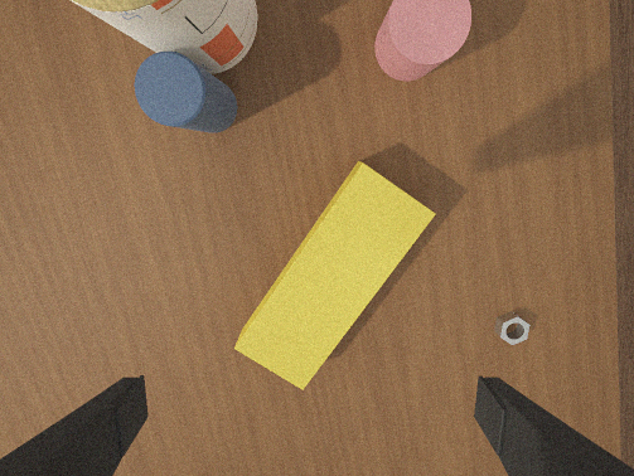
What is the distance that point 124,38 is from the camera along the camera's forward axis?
0.802ft

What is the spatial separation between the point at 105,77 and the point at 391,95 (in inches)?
7.27

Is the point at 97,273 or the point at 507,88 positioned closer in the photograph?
the point at 507,88

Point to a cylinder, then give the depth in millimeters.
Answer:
(183, 93), 181 millimeters

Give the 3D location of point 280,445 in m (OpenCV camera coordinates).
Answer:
(-0.029, 0.165, 0.309)

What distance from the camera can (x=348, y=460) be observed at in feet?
1.024

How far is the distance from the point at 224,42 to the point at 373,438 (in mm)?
297

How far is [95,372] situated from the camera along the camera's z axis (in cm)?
29.6

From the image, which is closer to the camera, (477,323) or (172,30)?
(172,30)

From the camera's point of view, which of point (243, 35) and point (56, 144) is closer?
point (243, 35)

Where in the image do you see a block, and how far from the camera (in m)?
(333, 275), 0.246 m

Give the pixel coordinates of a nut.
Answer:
(517, 333)

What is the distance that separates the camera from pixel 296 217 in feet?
0.882

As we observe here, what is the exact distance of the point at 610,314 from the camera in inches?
11.17

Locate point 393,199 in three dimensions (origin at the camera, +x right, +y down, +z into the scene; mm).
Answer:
(47, -23, 235)

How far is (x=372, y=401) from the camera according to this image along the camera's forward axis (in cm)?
30.0

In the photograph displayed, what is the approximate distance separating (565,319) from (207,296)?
262 mm

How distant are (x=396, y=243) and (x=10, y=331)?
289 millimetres

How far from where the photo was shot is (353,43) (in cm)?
24.4

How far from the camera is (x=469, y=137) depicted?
25.7 cm
